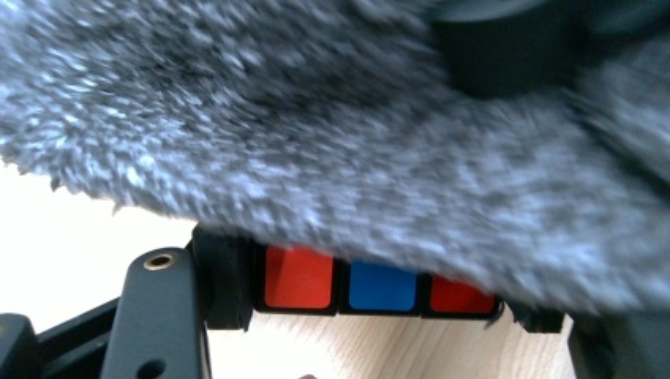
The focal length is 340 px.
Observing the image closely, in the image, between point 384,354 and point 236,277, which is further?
point 384,354

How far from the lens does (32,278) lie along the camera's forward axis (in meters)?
0.184

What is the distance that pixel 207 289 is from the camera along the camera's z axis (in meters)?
0.080

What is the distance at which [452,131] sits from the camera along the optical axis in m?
0.069

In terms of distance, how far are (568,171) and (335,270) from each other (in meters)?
0.056

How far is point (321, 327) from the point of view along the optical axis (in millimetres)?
143

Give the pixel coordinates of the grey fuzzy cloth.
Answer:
[332,149]

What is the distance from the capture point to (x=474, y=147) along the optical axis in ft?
0.221

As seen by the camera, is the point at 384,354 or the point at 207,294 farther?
the point at 384,354

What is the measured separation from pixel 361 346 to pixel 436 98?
10.6 centimetres

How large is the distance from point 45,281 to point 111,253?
0.124ft

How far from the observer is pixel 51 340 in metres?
0.065

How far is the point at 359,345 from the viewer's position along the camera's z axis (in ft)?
0.448

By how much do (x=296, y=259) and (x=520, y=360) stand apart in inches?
3.79

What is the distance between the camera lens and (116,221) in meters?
0.195

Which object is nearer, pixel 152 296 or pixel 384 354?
pixel 152 296

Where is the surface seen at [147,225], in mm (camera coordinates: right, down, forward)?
(-103, 20, 190)

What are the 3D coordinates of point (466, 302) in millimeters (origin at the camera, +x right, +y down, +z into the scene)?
(36, 31, 92)
